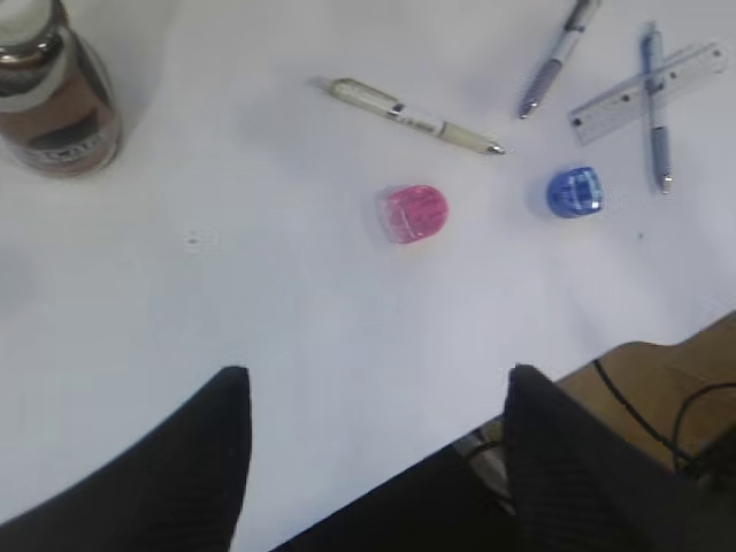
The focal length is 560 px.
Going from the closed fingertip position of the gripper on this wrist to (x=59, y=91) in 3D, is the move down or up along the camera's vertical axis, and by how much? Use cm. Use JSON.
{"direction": "up", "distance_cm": 9.9}

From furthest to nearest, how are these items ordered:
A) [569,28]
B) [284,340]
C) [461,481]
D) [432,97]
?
[461,481] > [569,28] > [432,97] > [284,340]

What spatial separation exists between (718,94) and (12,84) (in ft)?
1.765

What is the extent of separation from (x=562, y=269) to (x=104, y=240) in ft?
1.056

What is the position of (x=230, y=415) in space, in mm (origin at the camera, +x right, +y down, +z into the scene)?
(-25, 29, 102)

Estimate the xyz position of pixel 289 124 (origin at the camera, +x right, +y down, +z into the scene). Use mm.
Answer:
(-53, -88, 376)

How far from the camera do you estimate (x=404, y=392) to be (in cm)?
38.5

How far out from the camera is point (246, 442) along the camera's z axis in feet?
0.376

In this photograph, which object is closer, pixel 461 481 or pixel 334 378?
pixel 334 378

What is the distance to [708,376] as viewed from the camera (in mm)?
1444

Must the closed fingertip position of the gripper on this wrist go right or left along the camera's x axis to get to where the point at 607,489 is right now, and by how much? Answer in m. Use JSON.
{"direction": "right", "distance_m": 0.029}

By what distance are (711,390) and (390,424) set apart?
1383 mm

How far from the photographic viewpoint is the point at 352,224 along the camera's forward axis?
38.4cm

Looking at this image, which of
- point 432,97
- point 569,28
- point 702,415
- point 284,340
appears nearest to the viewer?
point 284,340

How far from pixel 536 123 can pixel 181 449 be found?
0.411 meters

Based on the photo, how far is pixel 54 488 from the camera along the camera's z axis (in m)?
0.312

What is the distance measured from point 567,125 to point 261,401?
1.023 feet

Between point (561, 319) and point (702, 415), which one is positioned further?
point (702, 415)

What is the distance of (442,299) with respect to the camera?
40.1 cm

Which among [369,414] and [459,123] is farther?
[459,123]

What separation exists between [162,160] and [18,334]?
12.6 cm

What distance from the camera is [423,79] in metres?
0.412

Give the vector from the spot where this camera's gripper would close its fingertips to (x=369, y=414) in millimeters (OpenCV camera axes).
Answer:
(-2, 73, 255)

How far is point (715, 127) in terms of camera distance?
1.649ft

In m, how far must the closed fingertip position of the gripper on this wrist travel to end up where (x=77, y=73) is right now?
0.199

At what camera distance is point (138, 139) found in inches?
13.55

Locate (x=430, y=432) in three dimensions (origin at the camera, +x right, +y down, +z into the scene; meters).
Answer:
(0.042, 0.121, 0.389)
